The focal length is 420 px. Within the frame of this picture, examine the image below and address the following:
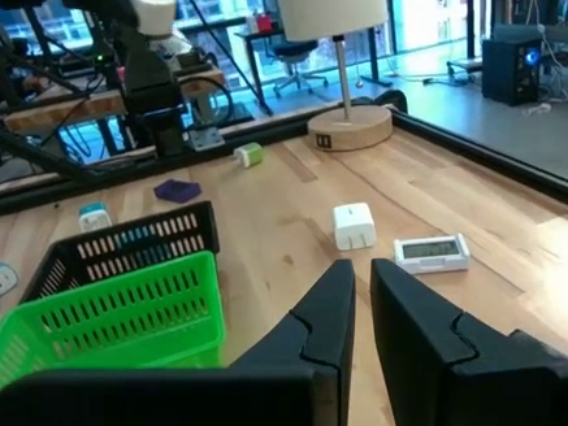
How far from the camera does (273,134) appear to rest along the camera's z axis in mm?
750

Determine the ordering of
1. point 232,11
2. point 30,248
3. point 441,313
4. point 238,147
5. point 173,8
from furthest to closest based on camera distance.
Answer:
1. point 232,11
2. point 238,147
3. point 30,248
4. point 173,8
5. point 441,313

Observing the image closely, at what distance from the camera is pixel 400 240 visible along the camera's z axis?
1.239 ft

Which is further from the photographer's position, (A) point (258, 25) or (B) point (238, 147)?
(A) point (258, 25)

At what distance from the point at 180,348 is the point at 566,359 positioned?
10.48 inches

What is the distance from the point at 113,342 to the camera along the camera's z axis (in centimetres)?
35.0

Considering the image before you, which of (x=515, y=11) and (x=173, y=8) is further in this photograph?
(x=515, y=11)

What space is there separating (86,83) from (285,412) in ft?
6.513

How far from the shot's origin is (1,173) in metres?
1.682

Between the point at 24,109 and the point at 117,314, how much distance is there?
1618 millimetres

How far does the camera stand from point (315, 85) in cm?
501.8

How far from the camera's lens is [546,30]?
10.157 ft

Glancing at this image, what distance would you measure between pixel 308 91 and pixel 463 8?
1.835 meters

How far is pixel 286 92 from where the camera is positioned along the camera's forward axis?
4.850m

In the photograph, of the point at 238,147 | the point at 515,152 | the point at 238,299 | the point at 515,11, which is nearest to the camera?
the point at 238,299

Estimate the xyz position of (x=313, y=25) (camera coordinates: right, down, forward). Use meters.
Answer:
(0.042, -0.259, 0.582)

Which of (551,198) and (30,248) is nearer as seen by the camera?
(551,198)

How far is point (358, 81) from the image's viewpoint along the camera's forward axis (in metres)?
4.531

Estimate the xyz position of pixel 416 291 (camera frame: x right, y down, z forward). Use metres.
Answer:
(0.026, 0.016, 0.082)

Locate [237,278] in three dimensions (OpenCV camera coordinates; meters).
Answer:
(-0.043, 0.062, 0.410)

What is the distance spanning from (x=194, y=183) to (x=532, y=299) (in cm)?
45.8

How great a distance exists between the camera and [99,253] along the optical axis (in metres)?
0.438

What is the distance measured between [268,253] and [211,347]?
192 mm
